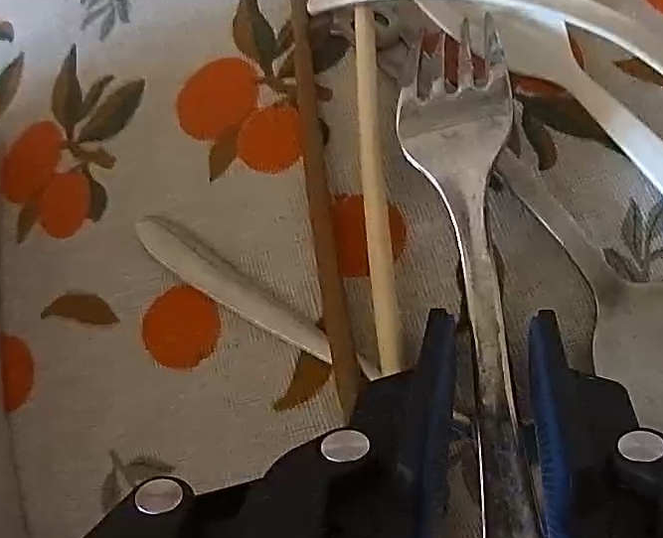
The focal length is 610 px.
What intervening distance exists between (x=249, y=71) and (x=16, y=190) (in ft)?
0.269

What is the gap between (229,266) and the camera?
0.483ft

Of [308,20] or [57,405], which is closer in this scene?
[57,405]

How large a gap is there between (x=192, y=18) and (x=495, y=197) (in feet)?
0.365

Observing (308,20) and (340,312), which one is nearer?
(340,312)

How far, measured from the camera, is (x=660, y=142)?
12.8cm

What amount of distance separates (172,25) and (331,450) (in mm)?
147

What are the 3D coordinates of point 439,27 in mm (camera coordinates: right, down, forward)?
(28, -65, 153)

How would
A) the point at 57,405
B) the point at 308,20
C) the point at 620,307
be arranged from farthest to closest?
1. the point at 308,20
2. the point at 57,405
3. the point at 620,307

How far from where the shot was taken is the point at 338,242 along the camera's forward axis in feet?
0.475

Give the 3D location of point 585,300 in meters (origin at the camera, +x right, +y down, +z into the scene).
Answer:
(0.056, 0.008, 0.128)

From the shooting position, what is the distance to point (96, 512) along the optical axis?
0.441ft

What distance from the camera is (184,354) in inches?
5.62

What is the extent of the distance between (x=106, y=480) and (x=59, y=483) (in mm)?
15

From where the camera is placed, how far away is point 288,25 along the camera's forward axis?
0.558 feet

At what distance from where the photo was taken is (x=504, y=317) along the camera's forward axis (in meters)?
0.130

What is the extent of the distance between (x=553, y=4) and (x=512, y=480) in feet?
0.362

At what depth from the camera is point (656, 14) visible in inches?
5.83

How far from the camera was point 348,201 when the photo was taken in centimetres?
14.7

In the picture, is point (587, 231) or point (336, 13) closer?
point (587, 231)

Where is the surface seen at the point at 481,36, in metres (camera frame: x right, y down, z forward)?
(0.036, -0.059, 0.142)

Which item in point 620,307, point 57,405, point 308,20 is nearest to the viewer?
point 620,307

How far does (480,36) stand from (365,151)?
42mm
